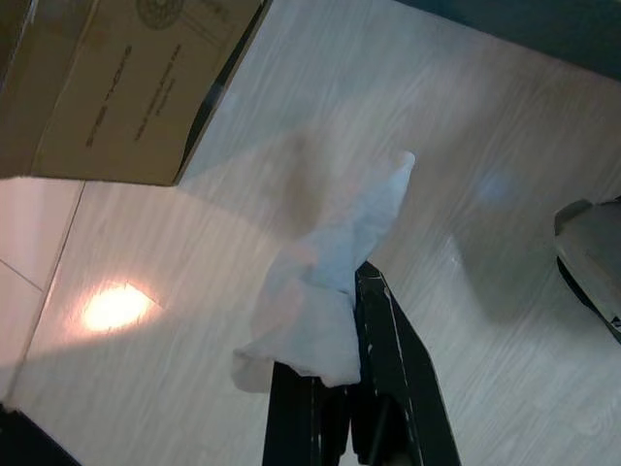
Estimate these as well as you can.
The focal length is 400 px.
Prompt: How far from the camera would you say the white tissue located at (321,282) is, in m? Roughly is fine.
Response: 0.08

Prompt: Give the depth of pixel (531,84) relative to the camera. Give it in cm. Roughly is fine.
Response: 64

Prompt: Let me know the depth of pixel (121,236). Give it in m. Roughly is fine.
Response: 0.85

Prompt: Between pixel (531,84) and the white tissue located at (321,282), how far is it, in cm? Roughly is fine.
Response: 70

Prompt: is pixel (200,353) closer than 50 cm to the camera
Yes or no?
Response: No.

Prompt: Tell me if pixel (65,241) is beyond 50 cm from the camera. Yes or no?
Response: Yes.

